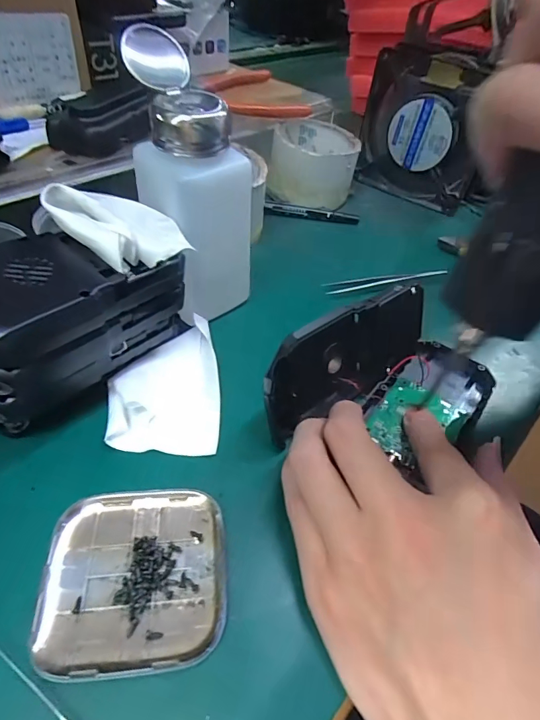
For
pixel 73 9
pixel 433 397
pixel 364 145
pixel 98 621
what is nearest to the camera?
pixel 98 621

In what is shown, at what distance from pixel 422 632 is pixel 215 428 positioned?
5.09 inches

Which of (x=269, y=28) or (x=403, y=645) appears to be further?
(x=269, y=28)

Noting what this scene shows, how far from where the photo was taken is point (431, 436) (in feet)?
0.66

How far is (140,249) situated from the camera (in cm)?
20.4

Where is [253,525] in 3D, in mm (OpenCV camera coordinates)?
(-8, 79, 195)

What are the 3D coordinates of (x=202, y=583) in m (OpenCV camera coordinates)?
(-0.029, 0.095, 0.175)

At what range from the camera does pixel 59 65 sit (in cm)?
32.7

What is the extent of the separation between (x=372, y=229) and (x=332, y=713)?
0.35 metres

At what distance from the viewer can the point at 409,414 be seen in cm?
22.9

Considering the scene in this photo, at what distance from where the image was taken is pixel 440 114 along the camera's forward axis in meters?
0.36

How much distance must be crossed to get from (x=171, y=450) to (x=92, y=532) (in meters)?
0.05

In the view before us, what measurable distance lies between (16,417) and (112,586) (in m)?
0.09

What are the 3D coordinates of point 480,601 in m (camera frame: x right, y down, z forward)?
(0.068, 0.078, 0.132)

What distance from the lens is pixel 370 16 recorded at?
54.2 cm

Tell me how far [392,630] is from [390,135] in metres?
0.41

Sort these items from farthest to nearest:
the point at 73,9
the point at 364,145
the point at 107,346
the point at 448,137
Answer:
1. the point at 364,145
2. the point at 448,137
3. the point at 73,9
4. the point at 107,346

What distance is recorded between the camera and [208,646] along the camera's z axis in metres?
0.16

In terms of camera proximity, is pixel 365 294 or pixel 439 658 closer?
pixel 439 658

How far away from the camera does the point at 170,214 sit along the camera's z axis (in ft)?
0.73

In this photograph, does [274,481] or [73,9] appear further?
[73,9]

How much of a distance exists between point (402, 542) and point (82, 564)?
0.433 ft

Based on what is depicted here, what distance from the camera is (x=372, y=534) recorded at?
0.15 metres
